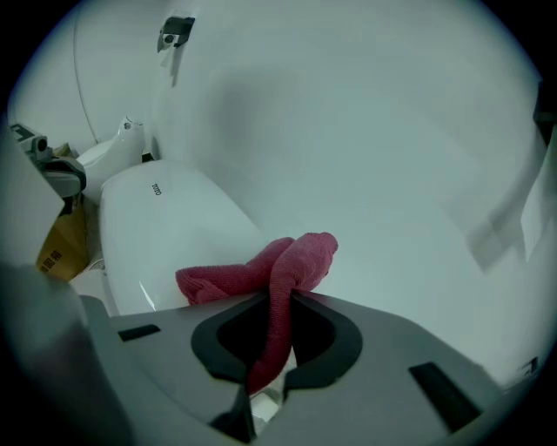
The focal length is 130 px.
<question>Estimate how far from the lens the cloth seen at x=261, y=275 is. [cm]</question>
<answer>10.5</answer>
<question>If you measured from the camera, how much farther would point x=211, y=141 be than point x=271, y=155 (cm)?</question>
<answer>9.7</answer>
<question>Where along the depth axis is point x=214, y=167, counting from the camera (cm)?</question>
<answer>38.7</answer>
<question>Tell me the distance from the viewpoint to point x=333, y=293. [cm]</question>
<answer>31.5</answer>
